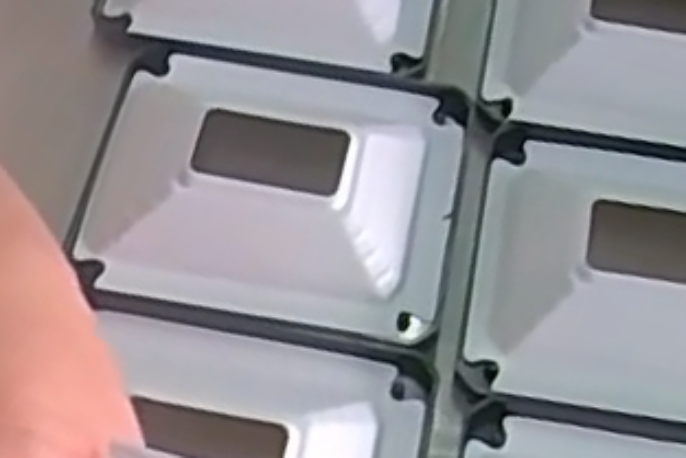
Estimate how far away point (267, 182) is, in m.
0.27
